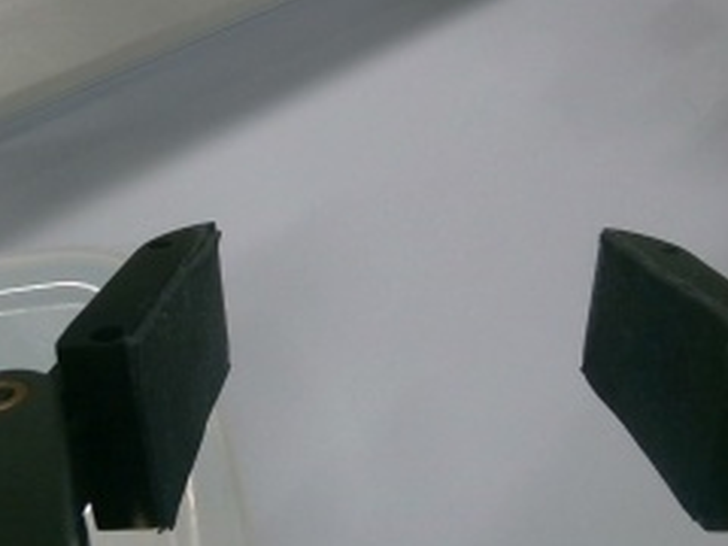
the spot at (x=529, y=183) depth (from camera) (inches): 11
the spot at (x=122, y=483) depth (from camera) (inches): 3
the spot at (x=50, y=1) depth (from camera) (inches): 10
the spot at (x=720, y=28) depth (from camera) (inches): 15
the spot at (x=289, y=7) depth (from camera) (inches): 12
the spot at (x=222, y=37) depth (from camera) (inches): 11
